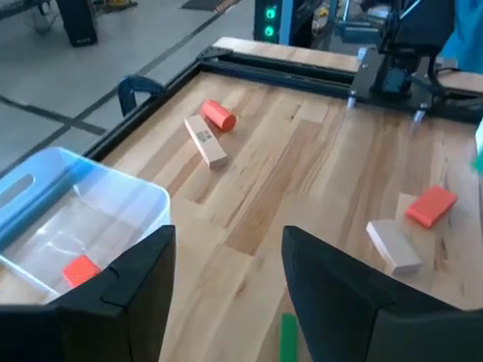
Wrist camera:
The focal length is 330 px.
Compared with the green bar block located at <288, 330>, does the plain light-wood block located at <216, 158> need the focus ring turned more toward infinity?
yes

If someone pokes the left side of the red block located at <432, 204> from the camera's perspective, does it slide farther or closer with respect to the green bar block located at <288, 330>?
farther

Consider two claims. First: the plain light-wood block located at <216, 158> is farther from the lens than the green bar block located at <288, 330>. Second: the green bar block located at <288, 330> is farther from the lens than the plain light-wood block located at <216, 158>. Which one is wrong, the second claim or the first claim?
the second claim

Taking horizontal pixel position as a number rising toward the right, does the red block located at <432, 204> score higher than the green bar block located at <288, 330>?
yes

